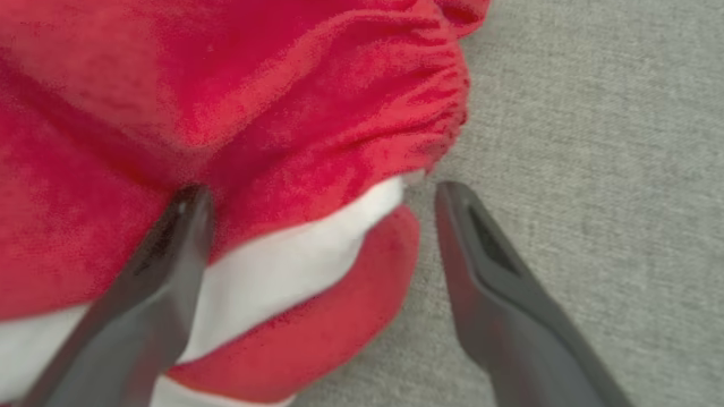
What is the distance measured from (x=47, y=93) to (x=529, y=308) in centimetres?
7.2

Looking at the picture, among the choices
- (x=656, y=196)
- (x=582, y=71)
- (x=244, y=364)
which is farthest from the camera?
(x=582, y=71)

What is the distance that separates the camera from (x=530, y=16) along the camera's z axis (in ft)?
0.61

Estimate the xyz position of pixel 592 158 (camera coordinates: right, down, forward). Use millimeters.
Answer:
(60, -12, 152)

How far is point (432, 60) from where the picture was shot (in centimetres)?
10.7

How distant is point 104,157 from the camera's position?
0.280 feet

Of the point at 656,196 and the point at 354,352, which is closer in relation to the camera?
the point at 354,352

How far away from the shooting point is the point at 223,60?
0.293 feet

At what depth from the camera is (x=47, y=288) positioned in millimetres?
81

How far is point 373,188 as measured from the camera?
0.10m

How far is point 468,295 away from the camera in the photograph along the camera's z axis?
0.293 ft

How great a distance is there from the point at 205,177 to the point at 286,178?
0.01 metres

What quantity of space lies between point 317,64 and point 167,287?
46 mm

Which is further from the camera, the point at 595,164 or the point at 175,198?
the point at 595,164

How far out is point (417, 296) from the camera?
5.05 inches

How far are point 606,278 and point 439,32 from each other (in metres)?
0.07

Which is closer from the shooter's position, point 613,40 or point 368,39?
point 368,39

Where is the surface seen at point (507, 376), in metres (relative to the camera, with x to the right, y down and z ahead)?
(0.019, 0.023, 0.079)

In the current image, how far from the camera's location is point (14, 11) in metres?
0.07

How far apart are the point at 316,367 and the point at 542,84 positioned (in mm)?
107

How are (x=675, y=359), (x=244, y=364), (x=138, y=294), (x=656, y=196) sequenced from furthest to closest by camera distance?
(x=656, y=196), (x=675, y=359), (x=244, y=364), (x=138, y=294)

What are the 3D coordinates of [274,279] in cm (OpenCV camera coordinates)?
(-1.5, 1.3, 9.8)

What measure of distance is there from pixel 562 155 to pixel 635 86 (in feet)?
0.12
